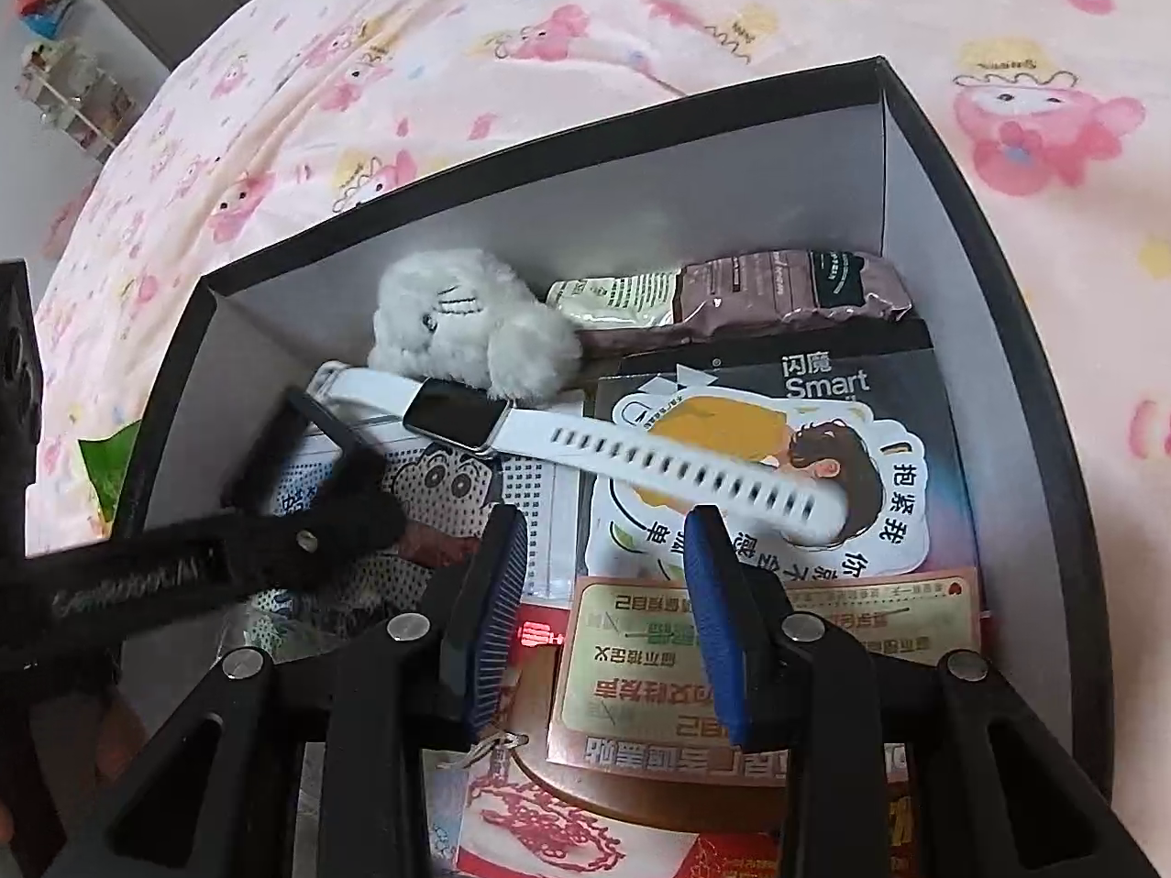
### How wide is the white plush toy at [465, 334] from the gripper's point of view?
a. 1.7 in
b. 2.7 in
a

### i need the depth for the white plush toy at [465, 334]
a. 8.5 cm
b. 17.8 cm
b

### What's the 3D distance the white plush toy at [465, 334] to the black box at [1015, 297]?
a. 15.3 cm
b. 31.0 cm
a

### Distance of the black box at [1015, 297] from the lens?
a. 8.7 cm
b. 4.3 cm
a

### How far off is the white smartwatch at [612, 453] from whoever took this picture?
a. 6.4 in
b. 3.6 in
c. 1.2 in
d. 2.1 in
a

